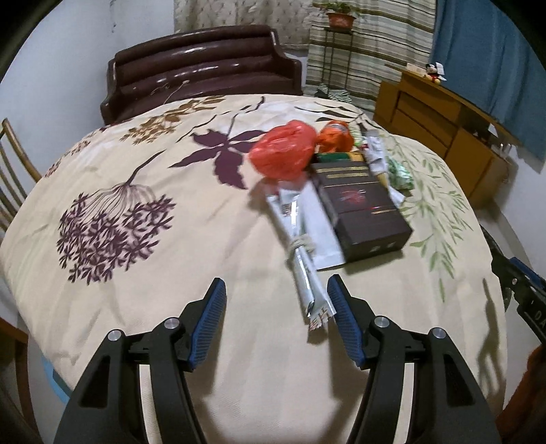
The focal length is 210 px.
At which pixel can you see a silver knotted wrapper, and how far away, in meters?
[302, 253], 0.130 meters

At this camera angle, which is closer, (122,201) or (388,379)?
(388,379)

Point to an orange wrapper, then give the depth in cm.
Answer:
(336, 138), 19.4 cm

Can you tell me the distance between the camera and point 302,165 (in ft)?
0.526

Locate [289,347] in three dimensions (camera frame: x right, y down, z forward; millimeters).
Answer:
(7, 66, 104)

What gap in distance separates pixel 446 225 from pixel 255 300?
0.644 feet

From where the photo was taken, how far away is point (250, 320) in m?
0.114

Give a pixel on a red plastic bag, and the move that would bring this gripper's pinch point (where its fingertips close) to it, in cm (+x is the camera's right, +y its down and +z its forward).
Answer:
[283,152], offset (0.6, -9.2, 1.8)

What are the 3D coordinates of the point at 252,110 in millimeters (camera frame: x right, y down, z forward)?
(-44, -220, 340)

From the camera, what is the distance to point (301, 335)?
10.9cm

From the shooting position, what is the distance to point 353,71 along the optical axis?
1.690 metres

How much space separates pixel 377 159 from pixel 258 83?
73.46 inches

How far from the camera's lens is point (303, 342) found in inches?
4.18

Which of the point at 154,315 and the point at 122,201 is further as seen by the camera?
the point at 122,201

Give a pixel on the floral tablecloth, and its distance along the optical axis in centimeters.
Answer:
[154,260], 13.4 centimeters

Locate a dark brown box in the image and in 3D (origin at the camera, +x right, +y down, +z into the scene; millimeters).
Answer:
(362, 208), at (62, -15, 142)

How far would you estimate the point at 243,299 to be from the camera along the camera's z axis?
0.122 m

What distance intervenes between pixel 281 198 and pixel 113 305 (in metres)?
0.149

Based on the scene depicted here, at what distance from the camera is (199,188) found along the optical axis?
184 mm

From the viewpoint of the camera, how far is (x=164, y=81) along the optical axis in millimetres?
1459

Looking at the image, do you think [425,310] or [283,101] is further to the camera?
[283,101]

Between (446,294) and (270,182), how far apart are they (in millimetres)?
179

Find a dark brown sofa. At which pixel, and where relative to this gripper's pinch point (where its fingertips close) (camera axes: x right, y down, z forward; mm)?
(205,72), offset (-715, -1618, 1451)
